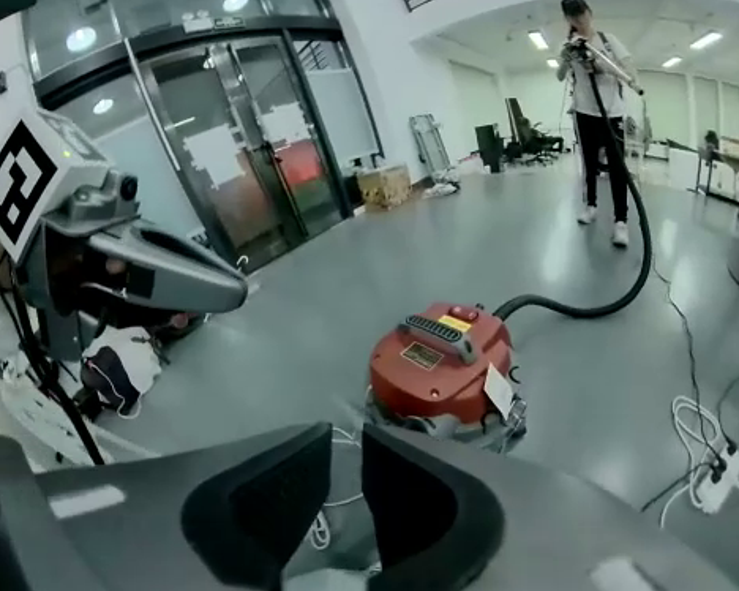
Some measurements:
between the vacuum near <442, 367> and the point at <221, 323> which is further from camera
the point at <221, 323>
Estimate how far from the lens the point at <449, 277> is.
1.40 m
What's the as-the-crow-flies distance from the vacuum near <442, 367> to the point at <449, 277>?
1.12 m
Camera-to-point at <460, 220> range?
2.14 m
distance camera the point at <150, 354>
1.32 m
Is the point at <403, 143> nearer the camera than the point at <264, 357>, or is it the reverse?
the point at <264, 357>
